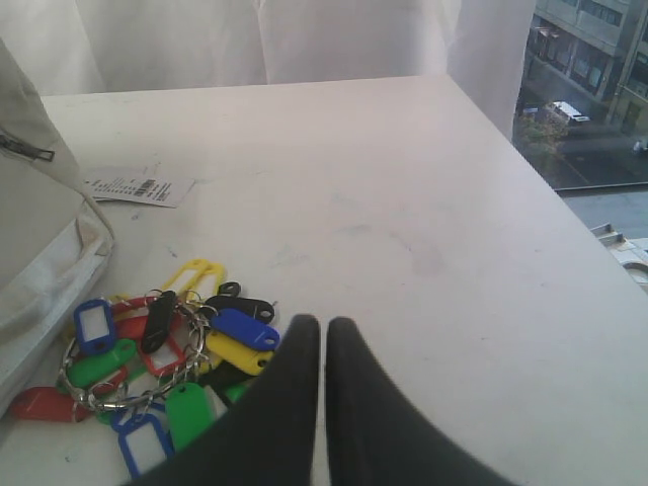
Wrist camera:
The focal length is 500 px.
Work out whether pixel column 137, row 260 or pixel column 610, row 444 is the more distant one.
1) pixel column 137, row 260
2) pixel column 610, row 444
1

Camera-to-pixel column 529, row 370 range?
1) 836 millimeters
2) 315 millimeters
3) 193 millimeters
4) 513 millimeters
2

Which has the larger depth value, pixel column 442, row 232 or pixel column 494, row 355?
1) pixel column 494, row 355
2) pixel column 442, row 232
2

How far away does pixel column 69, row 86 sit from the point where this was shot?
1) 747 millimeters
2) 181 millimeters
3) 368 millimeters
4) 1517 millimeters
1

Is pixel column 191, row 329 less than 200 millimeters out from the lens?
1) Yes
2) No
2

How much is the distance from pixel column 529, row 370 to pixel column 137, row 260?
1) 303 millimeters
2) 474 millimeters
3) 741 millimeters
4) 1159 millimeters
1

